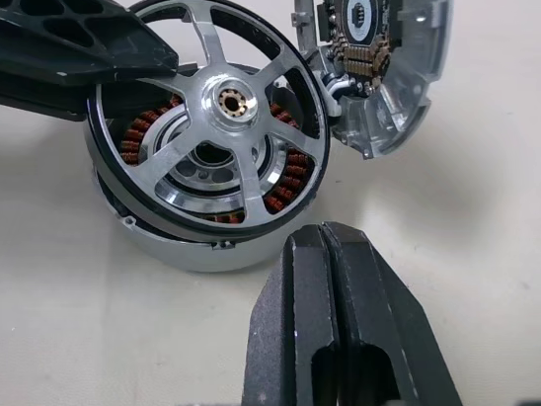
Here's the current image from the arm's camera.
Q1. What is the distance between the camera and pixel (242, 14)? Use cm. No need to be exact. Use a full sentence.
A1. The camera sees pixel (242, 14) at a depth of 14 centimetres.

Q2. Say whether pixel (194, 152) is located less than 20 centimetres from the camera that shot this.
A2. Yes

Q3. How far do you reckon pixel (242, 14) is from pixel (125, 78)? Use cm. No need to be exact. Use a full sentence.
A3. The vector from pixel (242, 14) to pixel (125, 78) has a length of 6 centimetres.

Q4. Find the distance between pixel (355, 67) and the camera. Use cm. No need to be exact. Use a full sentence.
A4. Pixel (355, 67) is at a depth of 13 centimetres.

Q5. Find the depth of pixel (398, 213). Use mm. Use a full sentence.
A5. The z-distance from the camera to pixel (398, 213) is 171 millimetres.

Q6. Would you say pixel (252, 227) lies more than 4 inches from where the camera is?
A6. Yes

